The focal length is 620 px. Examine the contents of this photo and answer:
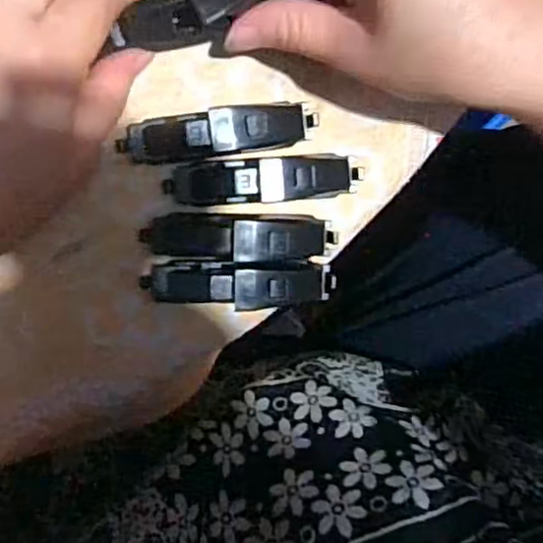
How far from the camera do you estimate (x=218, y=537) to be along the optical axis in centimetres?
29.6

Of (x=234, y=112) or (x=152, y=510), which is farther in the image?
(x=152, y=510)

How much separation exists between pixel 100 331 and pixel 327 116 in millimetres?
138

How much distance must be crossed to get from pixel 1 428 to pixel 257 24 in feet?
0.667

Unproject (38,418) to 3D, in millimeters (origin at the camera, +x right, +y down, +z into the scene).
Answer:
(-104, 66, 270)

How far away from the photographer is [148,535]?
26.0 centimetres

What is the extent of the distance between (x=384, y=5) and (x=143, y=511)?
0.747ft

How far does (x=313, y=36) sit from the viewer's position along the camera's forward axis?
228 millimetres

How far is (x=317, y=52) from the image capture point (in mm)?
231

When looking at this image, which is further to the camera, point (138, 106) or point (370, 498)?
point (370, 498)

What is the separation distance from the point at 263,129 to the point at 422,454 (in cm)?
18.0

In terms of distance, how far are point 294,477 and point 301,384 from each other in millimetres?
61

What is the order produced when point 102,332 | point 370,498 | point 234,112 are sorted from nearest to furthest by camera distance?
point 234,112 → point 102,332 → point 370,498

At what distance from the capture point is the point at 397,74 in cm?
21.7

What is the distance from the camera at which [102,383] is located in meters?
0.276

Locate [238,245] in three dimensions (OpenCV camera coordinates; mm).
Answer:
(-15, -12, 271)

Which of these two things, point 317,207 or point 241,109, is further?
point 317,207

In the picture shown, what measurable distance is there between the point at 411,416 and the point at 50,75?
29.0cm

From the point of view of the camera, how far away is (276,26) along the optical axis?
23.2cm

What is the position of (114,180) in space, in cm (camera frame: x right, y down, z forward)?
(-6.8, -3.9, 26.1)

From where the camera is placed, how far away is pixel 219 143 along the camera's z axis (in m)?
0.252

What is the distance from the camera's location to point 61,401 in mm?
272

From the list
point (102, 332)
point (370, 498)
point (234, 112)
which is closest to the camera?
point (234, 112)
